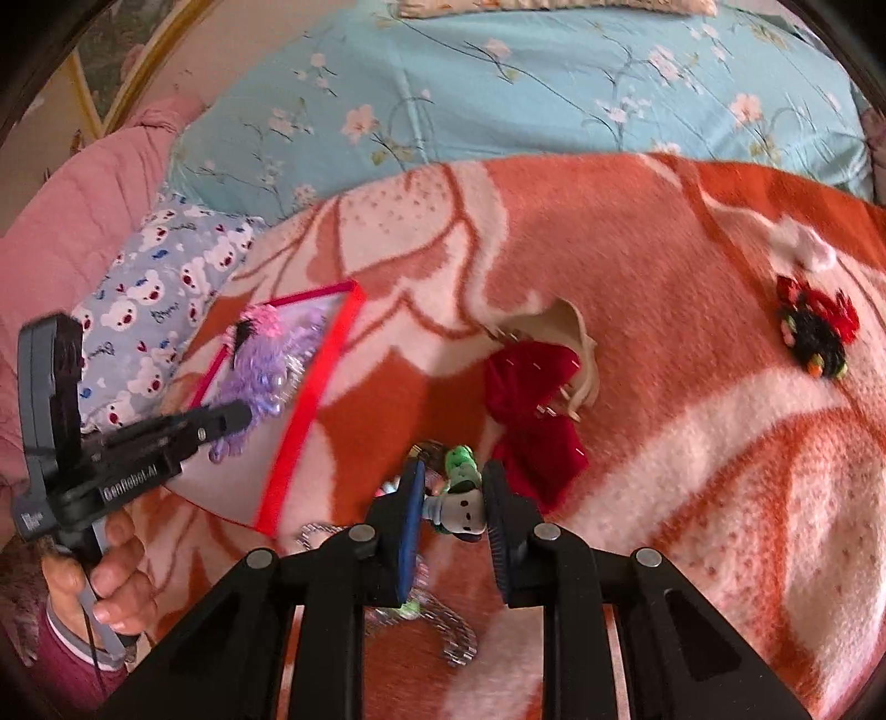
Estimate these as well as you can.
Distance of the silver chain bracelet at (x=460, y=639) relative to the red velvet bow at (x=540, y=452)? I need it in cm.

12.1 cm.

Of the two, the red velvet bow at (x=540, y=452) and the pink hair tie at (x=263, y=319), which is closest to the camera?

The red velvet bow.

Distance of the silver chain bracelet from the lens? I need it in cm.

14.9 cm.

